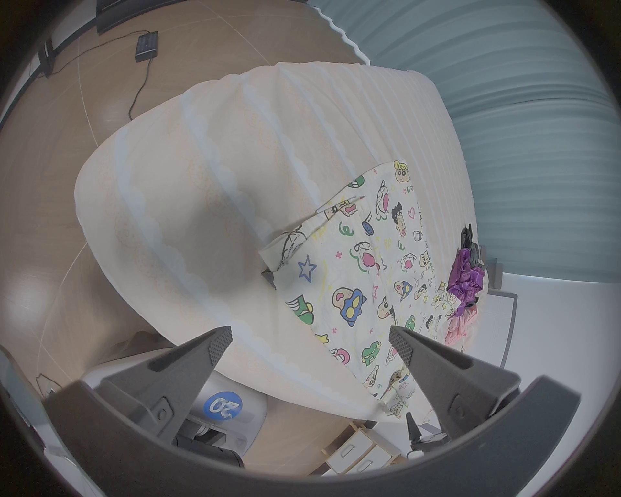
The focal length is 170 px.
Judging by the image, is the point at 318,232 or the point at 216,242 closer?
the point at 216,242

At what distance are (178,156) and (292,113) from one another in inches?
5.38

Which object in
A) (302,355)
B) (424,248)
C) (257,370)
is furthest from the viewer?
(424,248)

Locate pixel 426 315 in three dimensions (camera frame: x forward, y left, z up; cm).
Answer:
(38.1, -31.8, -18.4)

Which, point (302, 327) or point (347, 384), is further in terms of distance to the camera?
point (347, 384)

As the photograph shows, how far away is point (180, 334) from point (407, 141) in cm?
51.0

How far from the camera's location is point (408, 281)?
0.301 meters

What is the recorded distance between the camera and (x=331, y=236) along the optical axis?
0.585 feet

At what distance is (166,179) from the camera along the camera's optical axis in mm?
105

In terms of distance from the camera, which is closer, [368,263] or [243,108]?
[243,108]

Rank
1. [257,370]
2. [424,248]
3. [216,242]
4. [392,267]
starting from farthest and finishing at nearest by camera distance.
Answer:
[424,248]
[392,267]
[257,370]
[216,242]

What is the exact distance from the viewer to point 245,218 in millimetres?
146

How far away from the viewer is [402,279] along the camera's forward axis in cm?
28.8

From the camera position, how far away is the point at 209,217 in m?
0.129

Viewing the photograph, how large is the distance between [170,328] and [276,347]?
10.6 cm

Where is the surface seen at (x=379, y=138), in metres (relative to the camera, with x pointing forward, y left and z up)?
(0.256, -0.127, 0.198)

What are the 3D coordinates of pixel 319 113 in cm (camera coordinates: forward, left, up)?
(18.8, -1.3, 18.0)

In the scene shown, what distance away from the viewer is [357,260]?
0.194 m

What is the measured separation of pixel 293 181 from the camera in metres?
0.172

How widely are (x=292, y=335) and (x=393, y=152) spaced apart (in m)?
0.351

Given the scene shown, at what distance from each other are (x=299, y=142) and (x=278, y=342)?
0.224 metres

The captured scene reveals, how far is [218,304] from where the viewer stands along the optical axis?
134 mm

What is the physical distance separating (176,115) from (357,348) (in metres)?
0.346
